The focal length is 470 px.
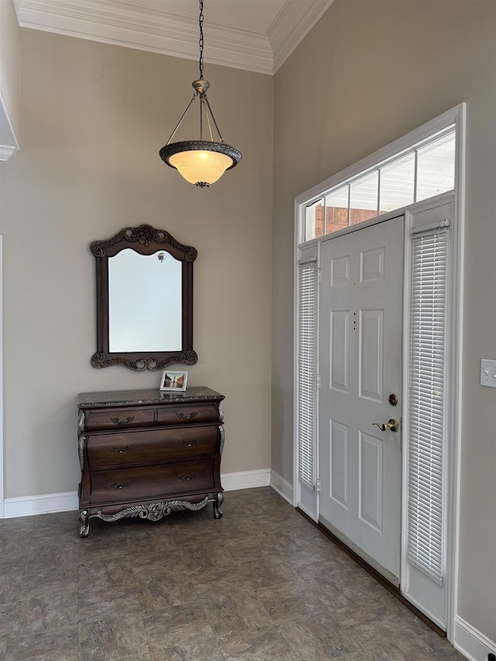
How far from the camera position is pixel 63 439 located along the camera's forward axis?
3.86 metres

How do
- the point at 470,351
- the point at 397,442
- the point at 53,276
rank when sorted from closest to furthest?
the point at 470,351
the point at 397,442
the point at 53,276

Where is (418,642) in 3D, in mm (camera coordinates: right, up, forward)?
(822, -1499, 2281)

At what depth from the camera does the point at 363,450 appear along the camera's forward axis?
301 cm

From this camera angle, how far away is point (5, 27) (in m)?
3.06

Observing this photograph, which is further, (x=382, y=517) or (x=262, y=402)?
(x=262, y=402)

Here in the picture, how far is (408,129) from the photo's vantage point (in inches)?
101

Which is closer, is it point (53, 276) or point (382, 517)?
point (382, 517)

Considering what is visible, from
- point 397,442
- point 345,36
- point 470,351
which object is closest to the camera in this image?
point 470,351

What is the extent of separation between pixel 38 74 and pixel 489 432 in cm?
402

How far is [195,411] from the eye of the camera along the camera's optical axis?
12.0ft

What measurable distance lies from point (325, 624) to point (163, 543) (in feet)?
4.39

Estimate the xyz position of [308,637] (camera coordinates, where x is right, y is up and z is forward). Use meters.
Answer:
(0.30, -1.51, 2.33)

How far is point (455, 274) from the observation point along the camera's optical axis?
2205 millimetres

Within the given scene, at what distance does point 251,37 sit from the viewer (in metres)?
4.16

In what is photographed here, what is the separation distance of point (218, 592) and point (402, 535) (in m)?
1.09

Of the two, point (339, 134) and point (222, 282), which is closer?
point (339, 134)

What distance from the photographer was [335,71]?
10.8 ft

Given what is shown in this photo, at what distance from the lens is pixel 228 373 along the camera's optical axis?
4344 mm

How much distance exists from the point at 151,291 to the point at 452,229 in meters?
2.53

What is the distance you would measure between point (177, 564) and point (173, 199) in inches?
113

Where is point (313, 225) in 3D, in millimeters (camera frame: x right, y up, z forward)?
(517, 832, 3740)

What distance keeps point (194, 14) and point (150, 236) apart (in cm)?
184
